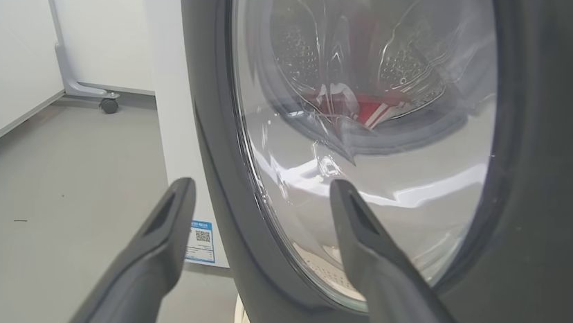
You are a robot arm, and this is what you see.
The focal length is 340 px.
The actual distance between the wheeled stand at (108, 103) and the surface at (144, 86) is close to 17.1 cm.
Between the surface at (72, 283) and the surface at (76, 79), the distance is 86.8 cm.
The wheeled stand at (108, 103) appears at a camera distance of 121.1 cm.
